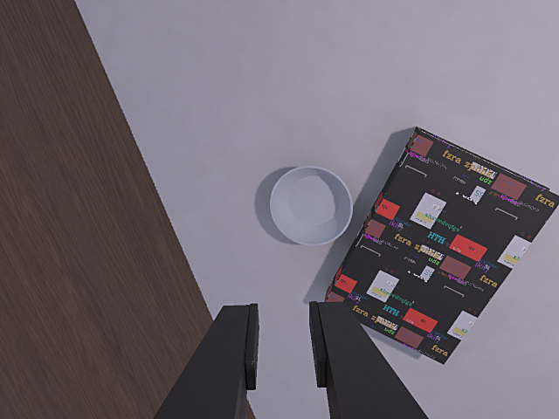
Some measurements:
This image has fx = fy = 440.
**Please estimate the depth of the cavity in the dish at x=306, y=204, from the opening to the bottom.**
~2 cm.

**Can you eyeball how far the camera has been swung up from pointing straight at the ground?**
~21 degrees.

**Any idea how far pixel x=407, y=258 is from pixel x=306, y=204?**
~12 cm.

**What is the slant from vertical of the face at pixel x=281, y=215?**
~32 degrees.

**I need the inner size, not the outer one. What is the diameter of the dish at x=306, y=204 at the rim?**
~8 cm.

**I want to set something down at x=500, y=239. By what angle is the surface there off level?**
~0 degrees.

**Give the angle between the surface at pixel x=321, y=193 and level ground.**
~0 degrees.

